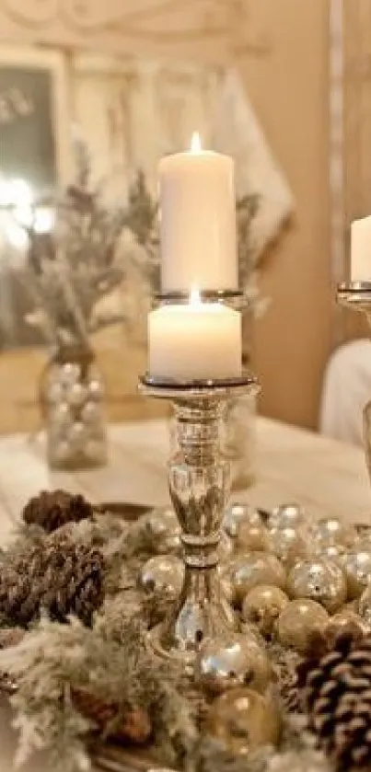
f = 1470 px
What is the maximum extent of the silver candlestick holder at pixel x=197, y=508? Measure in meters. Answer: 0.24 m.
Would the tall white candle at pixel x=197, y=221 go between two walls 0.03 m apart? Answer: No.
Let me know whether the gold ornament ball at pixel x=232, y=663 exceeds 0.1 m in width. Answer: No.
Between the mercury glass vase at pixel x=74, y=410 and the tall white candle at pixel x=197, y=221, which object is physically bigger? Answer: The mercury glass vase.
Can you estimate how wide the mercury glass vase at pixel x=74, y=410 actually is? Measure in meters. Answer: 0.09 m.
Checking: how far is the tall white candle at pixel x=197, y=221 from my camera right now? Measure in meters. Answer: 1.25 m.
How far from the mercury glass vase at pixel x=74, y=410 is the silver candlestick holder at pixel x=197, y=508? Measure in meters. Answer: 1.02 m.
